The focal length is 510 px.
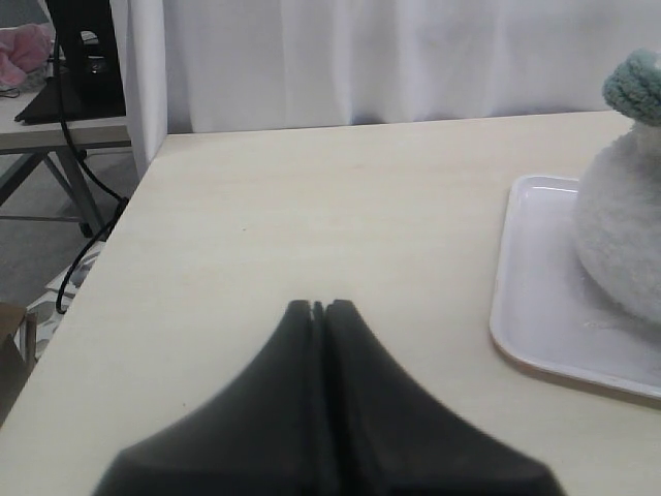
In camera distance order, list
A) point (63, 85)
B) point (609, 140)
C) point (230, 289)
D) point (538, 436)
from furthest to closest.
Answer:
point (63, 85) > point (609, 140) > point (230, 289) > point (538, 436)

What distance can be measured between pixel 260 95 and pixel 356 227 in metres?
0.288

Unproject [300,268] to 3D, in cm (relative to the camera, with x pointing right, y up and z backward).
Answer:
(-2.7, -4.1, -48.4)

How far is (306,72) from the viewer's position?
69.3 centimetres

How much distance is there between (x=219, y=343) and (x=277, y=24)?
0.433 metres

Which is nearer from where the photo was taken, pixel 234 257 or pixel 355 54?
pixel 234 257

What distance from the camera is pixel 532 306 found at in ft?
1.374

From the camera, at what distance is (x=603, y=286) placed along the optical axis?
394 millimetres

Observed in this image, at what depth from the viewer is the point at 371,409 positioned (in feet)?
0.237

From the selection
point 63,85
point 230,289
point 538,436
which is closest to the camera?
point 538,436

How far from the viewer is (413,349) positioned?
15.40 inches

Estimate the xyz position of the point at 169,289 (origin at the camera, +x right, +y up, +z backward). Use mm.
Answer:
(-146, -60, -469)

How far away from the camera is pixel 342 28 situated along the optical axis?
2.178 feet

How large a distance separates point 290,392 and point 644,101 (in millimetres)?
330

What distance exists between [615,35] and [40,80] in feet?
3.314

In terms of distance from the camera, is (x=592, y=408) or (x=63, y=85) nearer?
(x=592, y=408)

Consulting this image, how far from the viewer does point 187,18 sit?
65.9 cm

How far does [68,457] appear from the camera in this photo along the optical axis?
1.108 ft

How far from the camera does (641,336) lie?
384 mm

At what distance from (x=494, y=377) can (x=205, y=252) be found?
29.5 cm

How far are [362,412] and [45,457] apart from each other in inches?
13.83

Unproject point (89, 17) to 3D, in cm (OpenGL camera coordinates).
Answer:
(-36.9, 32.1, -79.3)

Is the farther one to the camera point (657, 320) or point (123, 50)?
point (123, 50)
